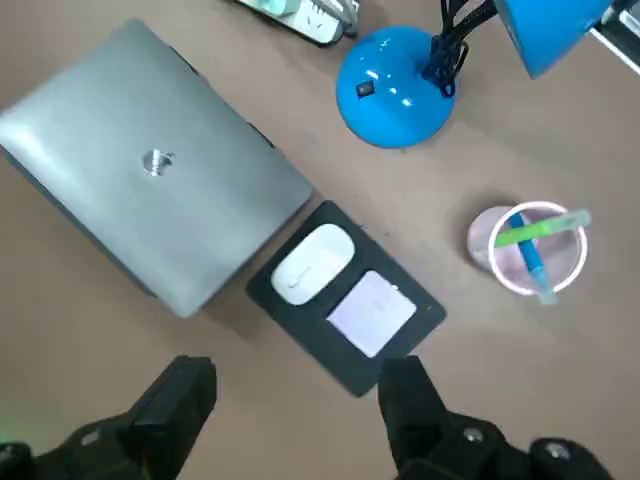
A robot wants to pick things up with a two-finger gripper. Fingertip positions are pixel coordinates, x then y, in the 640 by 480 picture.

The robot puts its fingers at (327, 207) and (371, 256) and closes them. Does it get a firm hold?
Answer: No

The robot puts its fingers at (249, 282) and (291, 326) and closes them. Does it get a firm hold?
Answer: No

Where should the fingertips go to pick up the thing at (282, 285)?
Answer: [[292, 240], [335, 286]]

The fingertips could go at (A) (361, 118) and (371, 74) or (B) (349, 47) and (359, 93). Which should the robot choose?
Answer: A

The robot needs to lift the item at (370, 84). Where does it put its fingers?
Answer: [[360, 115], [370, 78]]

